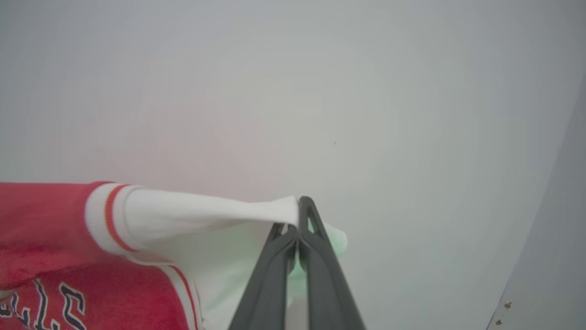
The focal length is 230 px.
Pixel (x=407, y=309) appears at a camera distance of 29 cm.
